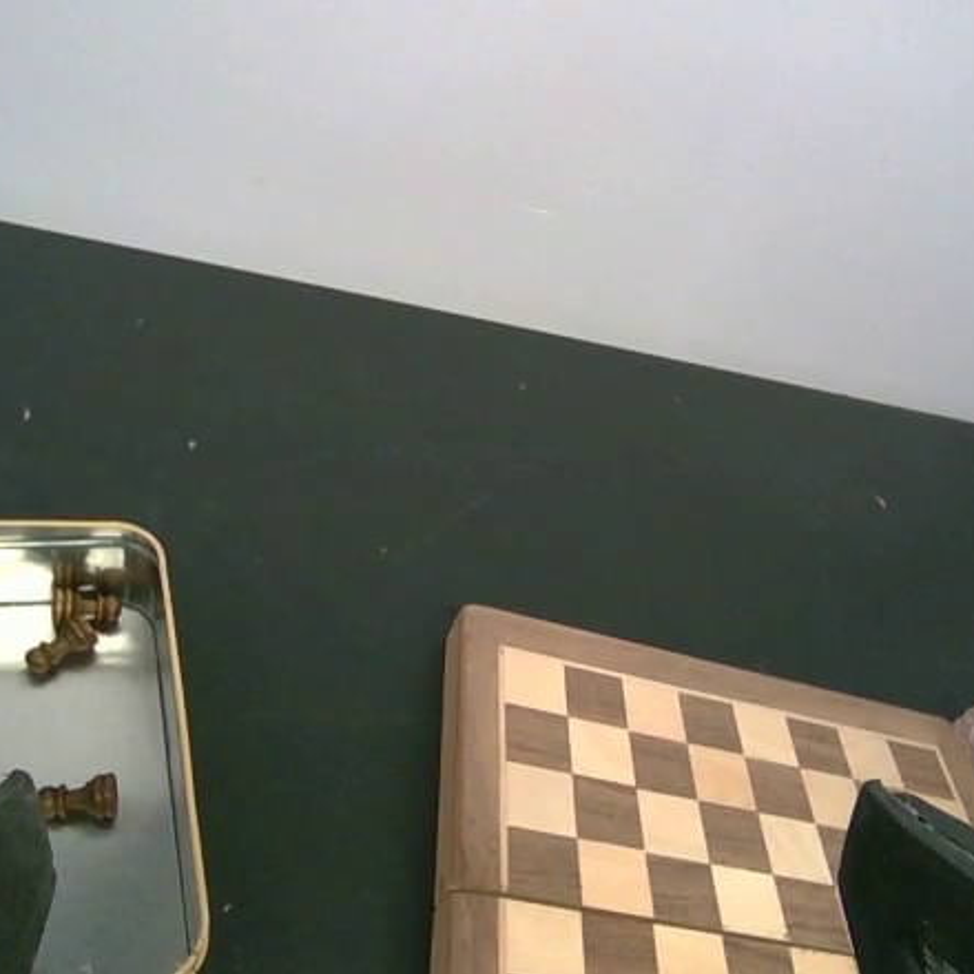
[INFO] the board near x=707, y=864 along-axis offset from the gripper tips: 20.0 centimeters.
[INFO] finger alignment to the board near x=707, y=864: Right by 10.8 centimeters and down by 21.1 centimeters.
